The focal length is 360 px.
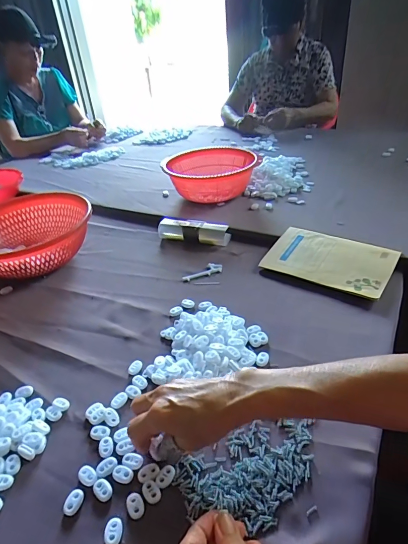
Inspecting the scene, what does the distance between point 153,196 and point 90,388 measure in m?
0.659

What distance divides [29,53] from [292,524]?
201.4 centimetres

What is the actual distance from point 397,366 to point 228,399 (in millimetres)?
152

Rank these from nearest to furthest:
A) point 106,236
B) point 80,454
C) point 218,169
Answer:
1. point 80,454
2. point 106,236
3. point 218,169

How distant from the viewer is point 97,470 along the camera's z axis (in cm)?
37.6

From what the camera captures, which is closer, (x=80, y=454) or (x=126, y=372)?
(x=80, y=454)

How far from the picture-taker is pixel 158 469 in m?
0.372

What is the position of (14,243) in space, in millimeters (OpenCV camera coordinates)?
(-447, -68, 848)

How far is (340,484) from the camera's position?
34.9 centimetres

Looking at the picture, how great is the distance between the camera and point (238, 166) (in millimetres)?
1018

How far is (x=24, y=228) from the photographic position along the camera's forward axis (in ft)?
2.776

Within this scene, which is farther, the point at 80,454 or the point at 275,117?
the point at 275,117

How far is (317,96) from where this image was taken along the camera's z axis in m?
1.561

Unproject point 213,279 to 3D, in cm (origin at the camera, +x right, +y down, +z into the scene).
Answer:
(1.8, 1.4, 66.7)

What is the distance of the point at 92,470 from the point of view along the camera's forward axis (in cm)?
37.8

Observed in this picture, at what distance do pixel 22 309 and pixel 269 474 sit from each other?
49.6 cm

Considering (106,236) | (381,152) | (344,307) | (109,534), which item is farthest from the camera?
(381,152)

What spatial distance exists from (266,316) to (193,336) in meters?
0.134

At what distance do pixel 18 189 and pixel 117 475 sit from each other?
3.268 feet

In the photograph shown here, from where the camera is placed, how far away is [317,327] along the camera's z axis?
534mm

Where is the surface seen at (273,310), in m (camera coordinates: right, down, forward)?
(0.113, 0.062, 0.588)

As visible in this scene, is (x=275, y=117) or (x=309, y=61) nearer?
(x=275, y=117)

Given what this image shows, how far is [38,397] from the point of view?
0.468 m
